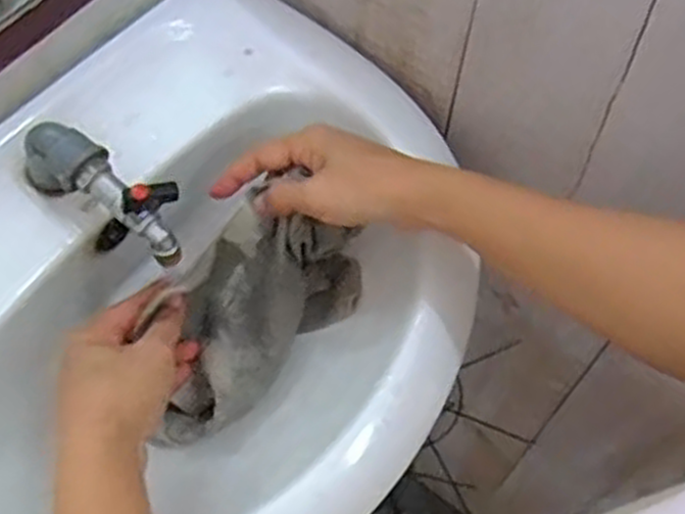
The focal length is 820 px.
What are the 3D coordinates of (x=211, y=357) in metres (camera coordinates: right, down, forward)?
(-0.086, 0.066, 0.553)

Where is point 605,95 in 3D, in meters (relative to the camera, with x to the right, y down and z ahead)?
(0.168, -0.103, 0.511)

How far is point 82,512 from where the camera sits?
38.1 centimetres

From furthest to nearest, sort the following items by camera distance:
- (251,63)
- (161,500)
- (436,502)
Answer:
(436,502), (251,63), (161,500)

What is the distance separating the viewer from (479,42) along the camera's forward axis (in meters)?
0.548

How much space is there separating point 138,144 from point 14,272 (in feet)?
0.376

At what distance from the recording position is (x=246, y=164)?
1.802 feet

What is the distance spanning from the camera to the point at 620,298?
42.3 centimetres

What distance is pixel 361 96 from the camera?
596 mm

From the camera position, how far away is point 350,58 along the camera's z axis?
1.995 ft

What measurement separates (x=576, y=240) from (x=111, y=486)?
0.265 meters

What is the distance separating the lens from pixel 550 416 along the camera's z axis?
0.893 m

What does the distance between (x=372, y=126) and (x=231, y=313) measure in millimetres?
167

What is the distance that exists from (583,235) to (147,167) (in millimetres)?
292

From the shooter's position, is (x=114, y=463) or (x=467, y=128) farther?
(x=467, y=128)

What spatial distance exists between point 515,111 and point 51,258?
0.322 metres

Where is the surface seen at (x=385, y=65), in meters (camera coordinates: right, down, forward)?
(0.034, -0.149, 0.635)

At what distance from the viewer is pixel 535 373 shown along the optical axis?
0.862m

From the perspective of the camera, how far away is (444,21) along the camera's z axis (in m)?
0.556

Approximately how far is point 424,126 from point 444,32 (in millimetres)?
75

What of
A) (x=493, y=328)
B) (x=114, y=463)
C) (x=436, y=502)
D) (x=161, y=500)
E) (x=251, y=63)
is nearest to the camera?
(x=114, y=463)

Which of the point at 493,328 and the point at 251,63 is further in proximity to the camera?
the point at 493,328

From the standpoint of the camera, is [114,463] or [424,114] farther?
[424,114]
